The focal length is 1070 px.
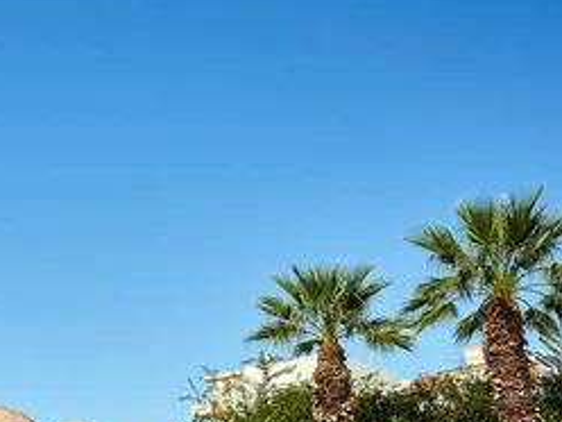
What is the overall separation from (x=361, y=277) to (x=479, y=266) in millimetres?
3657

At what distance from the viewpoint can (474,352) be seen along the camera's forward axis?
1924 inches

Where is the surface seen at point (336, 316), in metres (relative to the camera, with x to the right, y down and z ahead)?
(1.25, 2.42, 24.60)

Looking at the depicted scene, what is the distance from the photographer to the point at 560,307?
72.8 ft

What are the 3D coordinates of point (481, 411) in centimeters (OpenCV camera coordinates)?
(551, 557, 3021)

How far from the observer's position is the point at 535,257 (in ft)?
70.9

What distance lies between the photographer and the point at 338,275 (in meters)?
24.7

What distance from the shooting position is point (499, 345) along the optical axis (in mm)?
21476

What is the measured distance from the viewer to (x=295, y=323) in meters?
24.9

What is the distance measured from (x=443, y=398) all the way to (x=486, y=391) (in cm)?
162

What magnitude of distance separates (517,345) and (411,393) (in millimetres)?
11549

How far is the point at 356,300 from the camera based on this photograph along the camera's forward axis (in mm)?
24860

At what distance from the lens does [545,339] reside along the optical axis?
79.8ft

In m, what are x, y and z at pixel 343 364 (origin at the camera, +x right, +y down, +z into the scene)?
(1.42, 3.55, 24.91)

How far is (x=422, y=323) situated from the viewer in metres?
22.5
